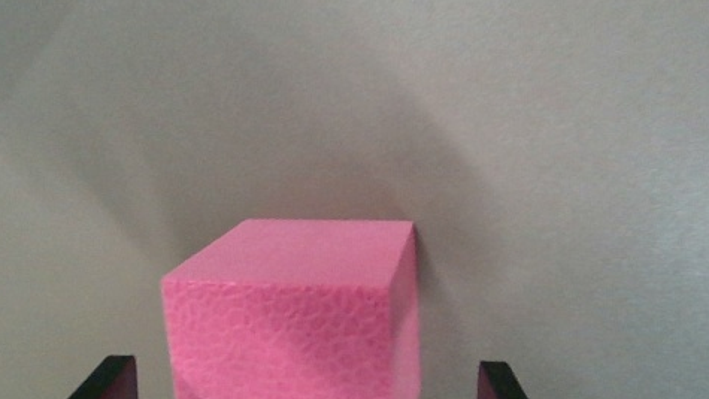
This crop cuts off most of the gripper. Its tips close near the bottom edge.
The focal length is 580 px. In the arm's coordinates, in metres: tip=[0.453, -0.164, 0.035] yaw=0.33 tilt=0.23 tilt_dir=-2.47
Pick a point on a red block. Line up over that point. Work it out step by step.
Red block: pixel (297, 360)
Going straight down, the gripper lands at: (308, 389)
Error right in the image ~ 0.003 m
Error up in the image ~ 0.018 m
Image right, in the arm's axes = (cos(yaw), sin(yaw)) = (cos(0.33), sin(0.33)) = (0.946, 0.324)
Image up, in the arm's axes = (-sin(yaw), cos(yaw)) = (-0.324, 0.946)
Move = error right * image right + error up * image up = 0.003 * (0.946, 0.324) + 0.018 * (-0.324, 0.946) = (-0.003, 0.018) m
New position = tip + move = (0.453, -0.164) + (-0.003, 0.018) = (0.450, -0.146) m
Distance to move = sqrt((-0.003)**2 + 0.018**2) = 0.018 m
Lined up before moving (within 0.02 m)? 0.018 < 0.02, so yes
